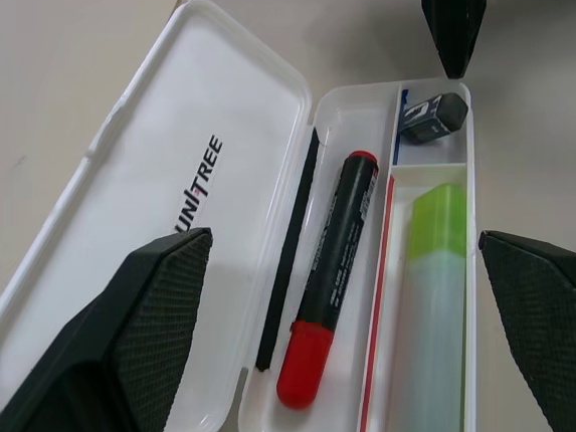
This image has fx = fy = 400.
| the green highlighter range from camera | 0.14 m |
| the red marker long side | 0.11 m |
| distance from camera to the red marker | 0.16 m |
